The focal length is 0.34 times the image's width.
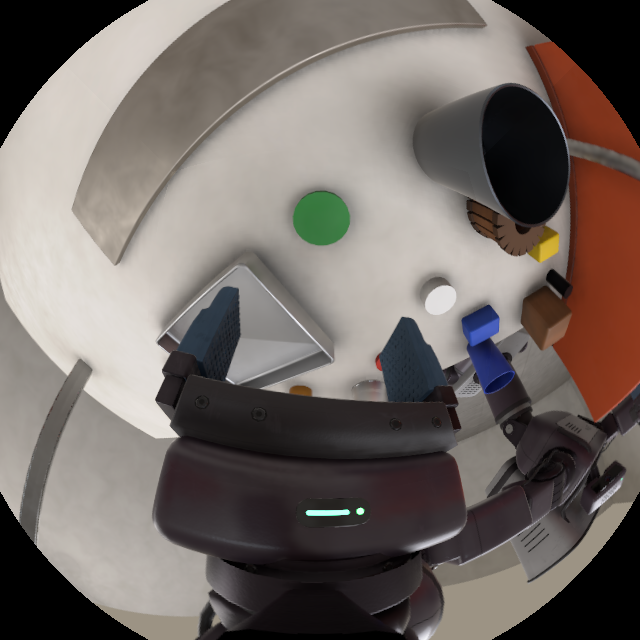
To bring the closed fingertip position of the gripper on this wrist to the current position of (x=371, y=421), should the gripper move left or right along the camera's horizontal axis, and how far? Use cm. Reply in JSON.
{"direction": "right", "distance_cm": 1.8}

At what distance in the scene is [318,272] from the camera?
216 mm

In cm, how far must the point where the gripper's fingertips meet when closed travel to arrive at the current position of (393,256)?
12.2

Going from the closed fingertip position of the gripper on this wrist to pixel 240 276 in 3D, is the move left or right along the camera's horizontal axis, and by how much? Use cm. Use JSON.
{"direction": "left", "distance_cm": 8.1}

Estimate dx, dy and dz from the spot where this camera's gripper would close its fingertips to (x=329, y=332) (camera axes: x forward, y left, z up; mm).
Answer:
(138, -13, -12)

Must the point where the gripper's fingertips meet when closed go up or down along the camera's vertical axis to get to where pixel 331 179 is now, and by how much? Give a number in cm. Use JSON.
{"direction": "up", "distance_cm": 12.1}

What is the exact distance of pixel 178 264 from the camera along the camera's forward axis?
0.20 m

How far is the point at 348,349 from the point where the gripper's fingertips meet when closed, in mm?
167

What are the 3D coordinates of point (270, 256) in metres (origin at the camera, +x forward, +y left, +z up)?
(0.204, 0.048, 0.062)

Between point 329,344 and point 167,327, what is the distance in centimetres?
20.6

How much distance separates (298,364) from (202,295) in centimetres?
15.6

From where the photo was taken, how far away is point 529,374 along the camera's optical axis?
191.1 cm

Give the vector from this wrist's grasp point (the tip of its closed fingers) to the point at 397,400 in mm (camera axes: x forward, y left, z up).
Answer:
(-20, -44, -41)

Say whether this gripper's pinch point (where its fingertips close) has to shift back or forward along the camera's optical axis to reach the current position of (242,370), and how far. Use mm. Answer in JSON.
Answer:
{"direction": "forward", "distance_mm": 187}

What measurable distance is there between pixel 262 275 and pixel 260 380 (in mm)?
185

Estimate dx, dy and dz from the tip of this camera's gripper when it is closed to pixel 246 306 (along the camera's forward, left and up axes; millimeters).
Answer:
(107, 82, 19)

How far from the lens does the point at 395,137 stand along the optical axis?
0.13m

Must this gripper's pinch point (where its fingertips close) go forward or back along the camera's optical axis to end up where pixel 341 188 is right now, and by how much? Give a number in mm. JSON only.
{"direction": "forward", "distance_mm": 30}

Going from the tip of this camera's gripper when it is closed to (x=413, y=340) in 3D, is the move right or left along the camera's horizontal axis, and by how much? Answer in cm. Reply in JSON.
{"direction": "right", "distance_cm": 5.2}

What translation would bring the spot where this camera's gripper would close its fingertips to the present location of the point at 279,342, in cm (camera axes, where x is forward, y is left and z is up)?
(14.4, 5.0, -2.5)
